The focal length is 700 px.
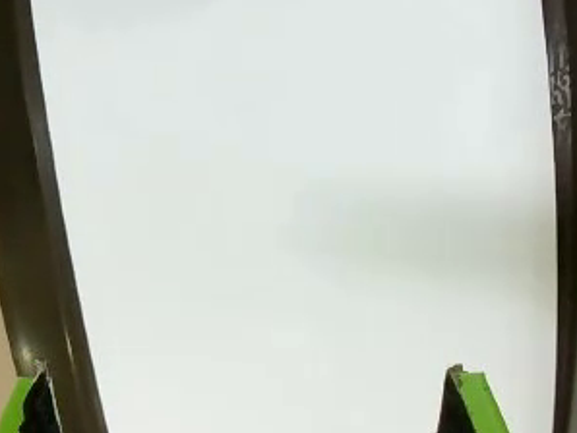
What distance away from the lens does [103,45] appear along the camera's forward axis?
0.280 meters

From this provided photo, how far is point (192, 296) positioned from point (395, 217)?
103mm

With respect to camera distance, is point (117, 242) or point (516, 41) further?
point (117, 242)

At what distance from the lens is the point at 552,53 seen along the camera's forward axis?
0.181 meters

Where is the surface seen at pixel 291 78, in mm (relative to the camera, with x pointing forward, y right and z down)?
(232, 1, -46)

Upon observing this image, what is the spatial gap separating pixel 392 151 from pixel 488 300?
0.056 metres

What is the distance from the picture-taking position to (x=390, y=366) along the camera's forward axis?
0.777 ft

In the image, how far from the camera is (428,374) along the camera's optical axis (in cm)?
22.9

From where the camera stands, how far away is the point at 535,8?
7.11 inches

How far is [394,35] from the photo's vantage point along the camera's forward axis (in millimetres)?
207

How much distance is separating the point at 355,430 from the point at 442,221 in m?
0.091

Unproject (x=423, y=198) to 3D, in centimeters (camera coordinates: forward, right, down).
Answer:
(21.5, 4.2, -0.6)

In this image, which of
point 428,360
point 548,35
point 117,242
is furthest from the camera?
point 117,242

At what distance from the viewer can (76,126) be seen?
11.91 inches

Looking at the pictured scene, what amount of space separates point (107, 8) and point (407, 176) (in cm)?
14.5

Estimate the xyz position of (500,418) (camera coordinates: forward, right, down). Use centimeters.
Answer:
(11.5, 3.7, 3.5)

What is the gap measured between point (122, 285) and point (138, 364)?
0.040 m

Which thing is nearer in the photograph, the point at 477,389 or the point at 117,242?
the point at 477,389

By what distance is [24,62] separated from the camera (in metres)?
0.313

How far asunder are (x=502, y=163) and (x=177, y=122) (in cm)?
12.8

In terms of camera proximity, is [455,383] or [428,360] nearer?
[455,383]

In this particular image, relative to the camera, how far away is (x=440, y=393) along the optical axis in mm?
228

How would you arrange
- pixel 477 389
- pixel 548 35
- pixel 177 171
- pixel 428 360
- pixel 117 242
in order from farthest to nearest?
pixel 117 242
pixel 177 171
pixel 428 360
pixel 548 35
pixel 477 389
